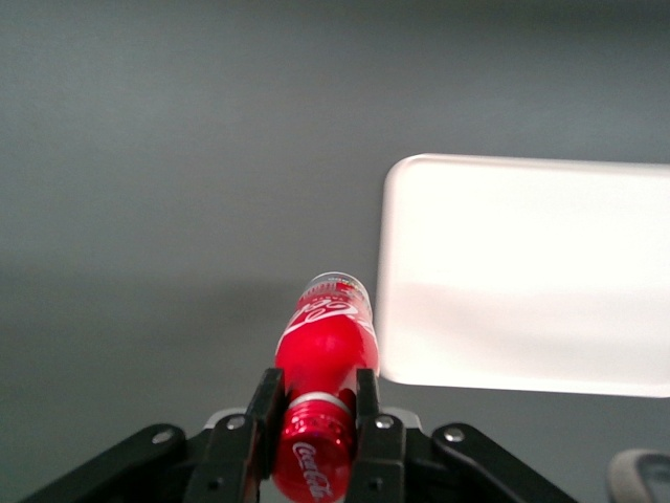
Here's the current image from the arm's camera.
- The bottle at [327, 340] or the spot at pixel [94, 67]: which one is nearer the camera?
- The bottle at [327, 340] is in front.
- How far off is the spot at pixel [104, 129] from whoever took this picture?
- The camera is 43.8 centimeters from the spot at pixel [104, 129].
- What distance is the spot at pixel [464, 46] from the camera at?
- Roughly 42.1 centimeters.
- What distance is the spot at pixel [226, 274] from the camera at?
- Estimated at 46.2 centimeters.
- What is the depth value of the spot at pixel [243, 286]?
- Somewhere near 46.4 centimeters.
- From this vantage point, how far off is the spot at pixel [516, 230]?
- Around 44.6 centimeters.
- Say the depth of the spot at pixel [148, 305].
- I'd estimate 46.9 centimeters.
